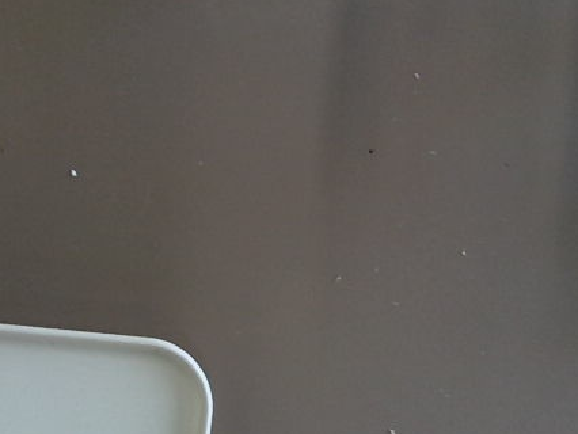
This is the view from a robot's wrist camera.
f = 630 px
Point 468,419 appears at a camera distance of 33 cm.
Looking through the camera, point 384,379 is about 32 cm away.
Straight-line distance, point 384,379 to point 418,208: 9 cm.
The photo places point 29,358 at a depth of 30 cm.
